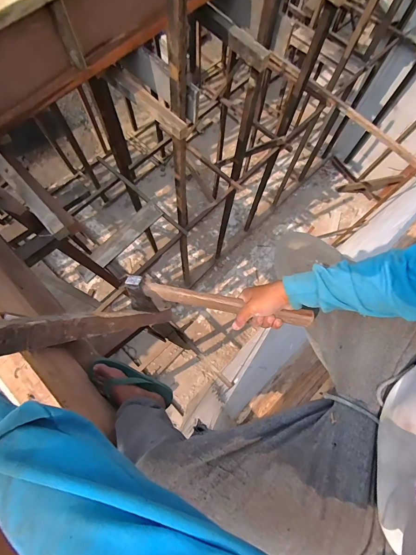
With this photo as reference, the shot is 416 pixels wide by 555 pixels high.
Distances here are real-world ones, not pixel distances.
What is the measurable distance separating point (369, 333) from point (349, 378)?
0.283 feet

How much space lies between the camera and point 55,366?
0.737 meters

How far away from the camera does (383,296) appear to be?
408mm

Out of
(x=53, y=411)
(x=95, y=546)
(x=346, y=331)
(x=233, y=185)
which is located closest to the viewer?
(x=95, y=546)

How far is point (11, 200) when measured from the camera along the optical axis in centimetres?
89.4

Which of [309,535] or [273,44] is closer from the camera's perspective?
[309,535]

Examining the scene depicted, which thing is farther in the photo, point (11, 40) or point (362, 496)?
point (11, 40)

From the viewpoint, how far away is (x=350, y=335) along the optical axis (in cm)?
49.9

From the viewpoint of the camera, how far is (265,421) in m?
0.472

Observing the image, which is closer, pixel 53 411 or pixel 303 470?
pixel 53 411

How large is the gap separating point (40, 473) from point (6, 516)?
1.56 inches

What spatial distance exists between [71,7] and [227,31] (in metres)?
0.685

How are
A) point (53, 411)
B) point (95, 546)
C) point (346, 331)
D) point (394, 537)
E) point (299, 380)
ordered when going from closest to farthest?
point (95, 546) < point (53, 411) < point (394, 537) < point (346, 331) < point (299, 380)

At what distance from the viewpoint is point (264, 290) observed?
484 millimetres

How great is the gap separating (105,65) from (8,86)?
14.92 inches

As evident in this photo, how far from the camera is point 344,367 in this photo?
1.556 ft

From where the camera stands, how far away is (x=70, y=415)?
27.3cm

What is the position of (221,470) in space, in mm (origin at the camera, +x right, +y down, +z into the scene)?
(19, 267, 404)

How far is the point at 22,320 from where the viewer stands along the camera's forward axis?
368 millimetres

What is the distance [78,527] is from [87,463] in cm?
4.1

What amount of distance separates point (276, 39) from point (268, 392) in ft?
5.019

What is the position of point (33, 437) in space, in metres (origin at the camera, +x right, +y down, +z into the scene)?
(-0.142, 0.131, 0.240)

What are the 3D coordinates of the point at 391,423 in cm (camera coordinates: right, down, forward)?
(23.4, 18.7, 37.2)
